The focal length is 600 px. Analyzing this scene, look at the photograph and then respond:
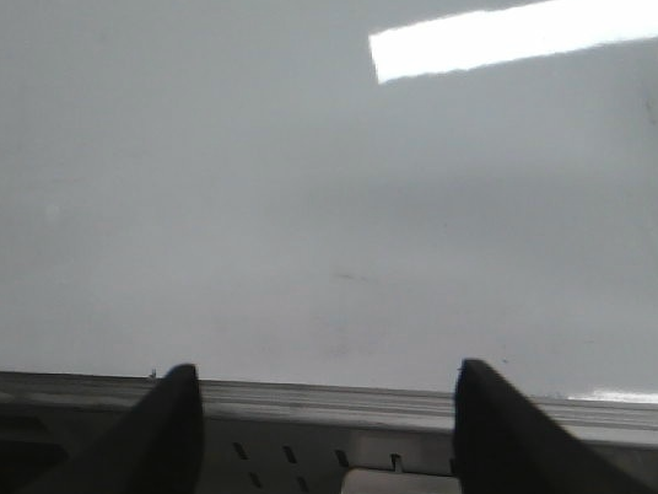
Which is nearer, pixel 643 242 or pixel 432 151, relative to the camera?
pixel 643 242

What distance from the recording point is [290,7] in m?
0.337

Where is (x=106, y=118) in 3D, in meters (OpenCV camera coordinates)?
(-0.135, -0.077, 0.366)

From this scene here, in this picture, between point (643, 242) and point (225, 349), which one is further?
point (225, 349)

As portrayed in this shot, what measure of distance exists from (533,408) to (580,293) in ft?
0.691

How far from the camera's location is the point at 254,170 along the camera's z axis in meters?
0.336

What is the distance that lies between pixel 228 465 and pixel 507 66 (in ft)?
1.139

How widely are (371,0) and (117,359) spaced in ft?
0.806

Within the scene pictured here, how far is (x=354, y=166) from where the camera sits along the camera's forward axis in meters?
0.320

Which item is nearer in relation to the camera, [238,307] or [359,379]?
[359,379]

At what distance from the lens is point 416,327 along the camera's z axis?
304mm

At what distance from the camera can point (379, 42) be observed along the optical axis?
321 mm

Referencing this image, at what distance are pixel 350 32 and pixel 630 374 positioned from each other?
0.724 ft

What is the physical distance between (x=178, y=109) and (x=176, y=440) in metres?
0.286

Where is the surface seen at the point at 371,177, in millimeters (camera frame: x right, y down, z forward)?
(22, -37, 317)

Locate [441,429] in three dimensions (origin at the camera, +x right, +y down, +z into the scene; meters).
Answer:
(0.055, 0.089, 0.294)

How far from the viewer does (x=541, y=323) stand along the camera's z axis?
287mm

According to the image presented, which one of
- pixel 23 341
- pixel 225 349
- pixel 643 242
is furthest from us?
pixel 23 341

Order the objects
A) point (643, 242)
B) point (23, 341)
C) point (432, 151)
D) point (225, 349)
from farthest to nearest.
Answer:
1. point (23, 341)
2. point (225, 349)
3. point (432, 151)
4. point (643, 242)

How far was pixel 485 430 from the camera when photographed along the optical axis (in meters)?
0.099

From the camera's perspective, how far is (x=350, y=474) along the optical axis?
432 millimetres

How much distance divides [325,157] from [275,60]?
64 mm

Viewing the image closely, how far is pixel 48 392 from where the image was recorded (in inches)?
14.02
